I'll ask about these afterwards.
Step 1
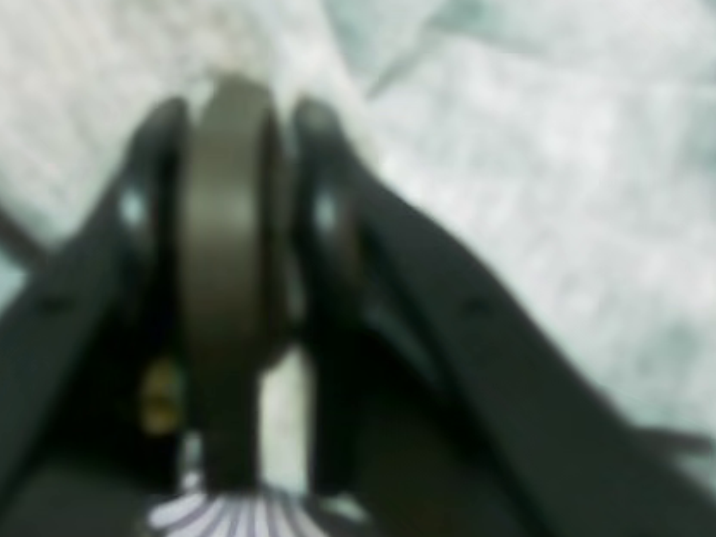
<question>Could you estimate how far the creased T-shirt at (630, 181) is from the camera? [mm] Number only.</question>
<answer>145</answer>
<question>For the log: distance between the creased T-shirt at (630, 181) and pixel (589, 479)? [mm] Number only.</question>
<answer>87</answer>
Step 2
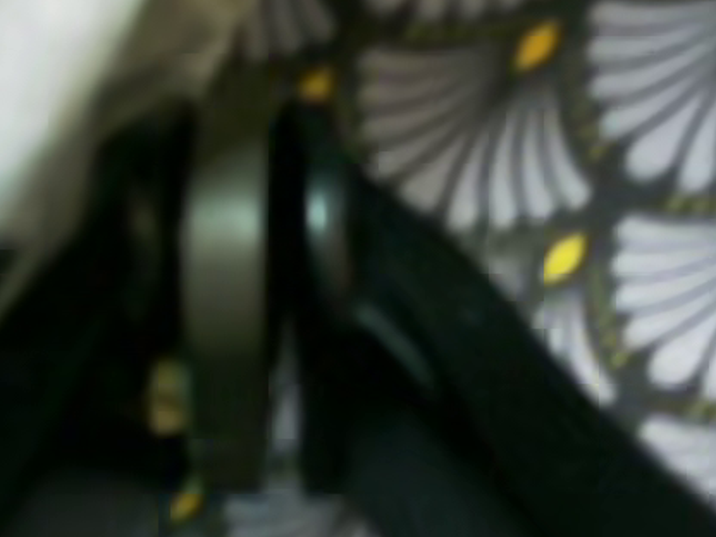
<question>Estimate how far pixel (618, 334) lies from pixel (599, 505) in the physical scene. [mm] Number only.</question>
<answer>62</answer>
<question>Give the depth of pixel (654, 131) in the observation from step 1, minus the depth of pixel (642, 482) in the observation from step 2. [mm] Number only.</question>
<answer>77</answer>
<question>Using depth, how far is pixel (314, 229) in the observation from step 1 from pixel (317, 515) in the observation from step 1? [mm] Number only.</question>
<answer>74</answer>
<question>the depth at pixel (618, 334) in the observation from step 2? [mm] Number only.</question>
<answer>124</answer>
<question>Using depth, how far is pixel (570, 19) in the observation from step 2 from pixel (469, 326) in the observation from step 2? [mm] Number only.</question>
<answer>52</answer>
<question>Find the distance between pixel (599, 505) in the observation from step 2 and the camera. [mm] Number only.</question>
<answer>64</answer>
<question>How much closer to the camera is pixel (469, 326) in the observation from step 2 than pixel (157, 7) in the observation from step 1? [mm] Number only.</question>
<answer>38</answer>
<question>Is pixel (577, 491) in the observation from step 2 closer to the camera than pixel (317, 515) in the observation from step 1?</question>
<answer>yes</answer>
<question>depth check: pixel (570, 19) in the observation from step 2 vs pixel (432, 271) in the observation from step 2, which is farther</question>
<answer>pixel (570, 19) in the observation from step 2</answer>
